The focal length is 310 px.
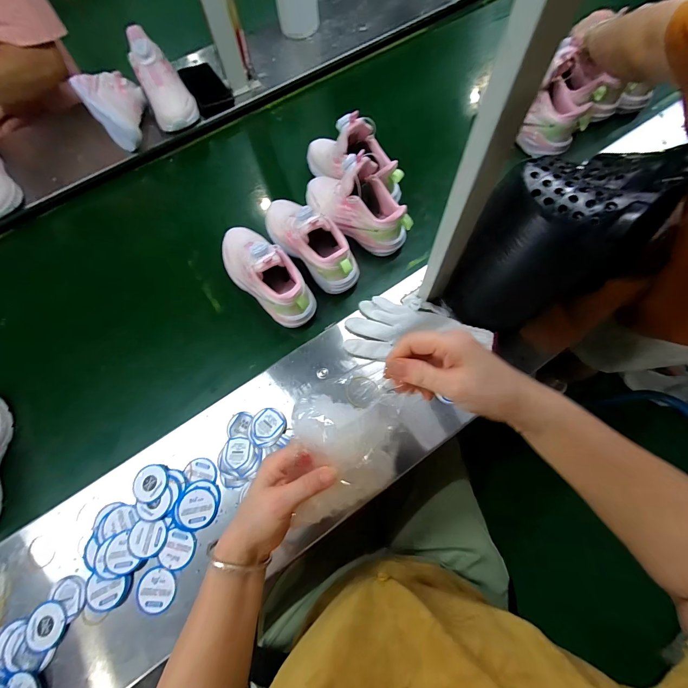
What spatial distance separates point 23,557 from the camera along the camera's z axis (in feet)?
1.339

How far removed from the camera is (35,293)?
738 mm

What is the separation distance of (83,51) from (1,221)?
3.354ft

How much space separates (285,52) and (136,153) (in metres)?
0.437

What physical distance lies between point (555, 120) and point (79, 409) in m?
0.967

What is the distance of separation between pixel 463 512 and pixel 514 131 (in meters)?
0.516

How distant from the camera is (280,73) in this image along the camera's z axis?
2.608 feet

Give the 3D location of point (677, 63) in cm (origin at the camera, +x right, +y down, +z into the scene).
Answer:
(39.8, -33.5, 37.6)

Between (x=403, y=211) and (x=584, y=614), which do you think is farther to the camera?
(x=584, y=614)

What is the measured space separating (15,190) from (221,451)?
2.121 ft

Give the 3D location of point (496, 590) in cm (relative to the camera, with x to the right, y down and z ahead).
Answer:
(22.4, 36.1, 46.2)

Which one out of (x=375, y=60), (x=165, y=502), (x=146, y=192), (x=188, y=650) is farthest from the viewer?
(x=146, y=192)

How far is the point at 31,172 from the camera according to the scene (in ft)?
2.537

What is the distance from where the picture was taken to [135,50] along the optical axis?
59.0 centimetres

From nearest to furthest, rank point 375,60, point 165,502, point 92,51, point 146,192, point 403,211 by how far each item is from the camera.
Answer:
point 165,502, point 403,211, point 375,60, point 146,192, point 92,51

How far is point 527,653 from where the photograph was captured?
0.758ft

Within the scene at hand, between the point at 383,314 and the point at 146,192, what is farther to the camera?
the point at 146,192

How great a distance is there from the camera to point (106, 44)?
115.2cm

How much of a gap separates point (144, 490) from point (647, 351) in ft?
3.070

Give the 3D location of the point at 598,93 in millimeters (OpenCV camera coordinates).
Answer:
(477, -470, 591)

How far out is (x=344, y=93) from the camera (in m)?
0.701

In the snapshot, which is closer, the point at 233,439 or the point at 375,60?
the point at 233,439

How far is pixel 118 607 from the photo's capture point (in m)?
0.376
